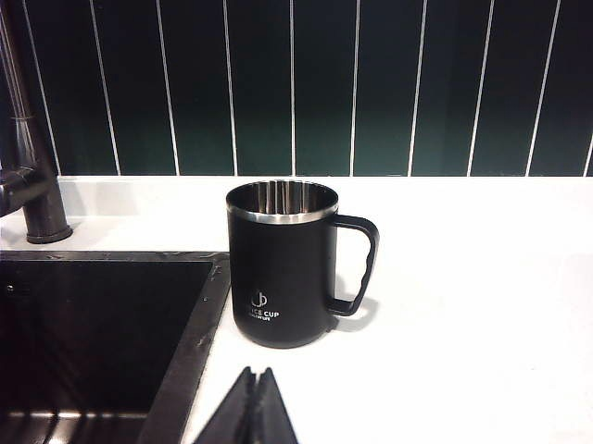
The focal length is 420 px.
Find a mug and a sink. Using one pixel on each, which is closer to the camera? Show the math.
Mug: pixel (283, 272), depth: about 28.9 cm
Sink: pixel (94, 343), depth: about 47.0 cm
Comparison: 28.9 < 47.0
Closer to the camera: mug
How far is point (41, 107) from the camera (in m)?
0.530
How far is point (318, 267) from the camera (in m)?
0.302
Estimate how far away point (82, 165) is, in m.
0.560
